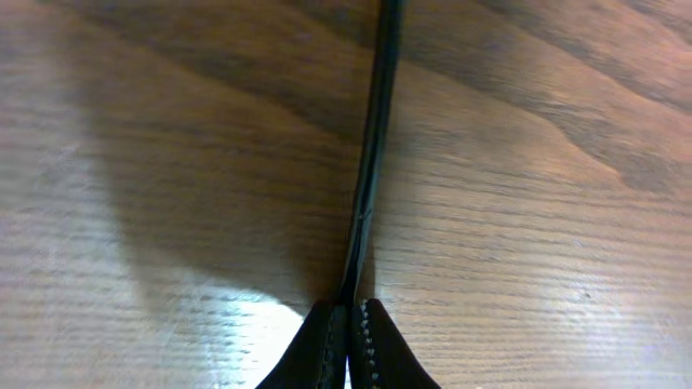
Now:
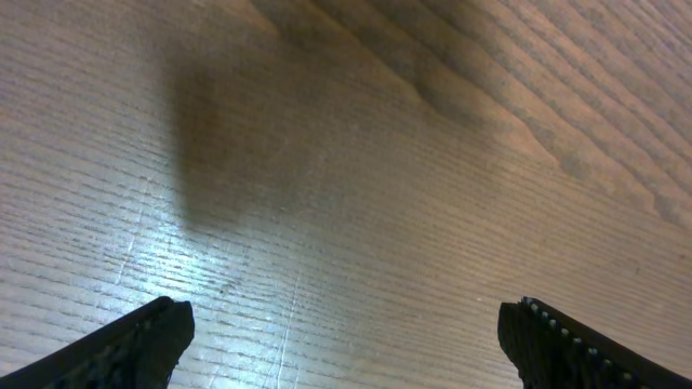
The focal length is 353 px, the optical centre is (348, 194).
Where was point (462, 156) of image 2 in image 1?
[418, 208]
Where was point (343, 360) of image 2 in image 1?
out of view
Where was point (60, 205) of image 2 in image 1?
out of view
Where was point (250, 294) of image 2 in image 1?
out of view
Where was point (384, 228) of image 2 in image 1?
hidden
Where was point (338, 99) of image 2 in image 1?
[118, 169]
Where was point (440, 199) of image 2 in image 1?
[387, 283]
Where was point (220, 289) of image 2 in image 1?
out of view
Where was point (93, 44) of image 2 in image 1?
out of view
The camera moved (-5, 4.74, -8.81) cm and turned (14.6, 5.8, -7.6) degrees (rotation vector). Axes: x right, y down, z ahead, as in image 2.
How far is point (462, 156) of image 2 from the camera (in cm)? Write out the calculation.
Match in image 1: (418, 208)
Lens distortion: small
Without the rotation = (418, 208) rotated by (-14.6, -5.8, 7.6) degrees = (375, 307)
Disparity in y = 307 - 156 = 151 px
Pixels from centre = 307 - 194 = 113 px
Depth = (focal length * move down - pixels from centre * move ahead) / disparity = (353 * 4.74 - 113 * (-8.81)) / 151 = (1673.22 - (-995.53)) / 151 = 2668.75 / 151 = 17.7 cm
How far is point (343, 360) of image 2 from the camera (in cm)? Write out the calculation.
Match in image 1: out of view, so can't triangulate
Depth by eye ≈ 18.2 cm
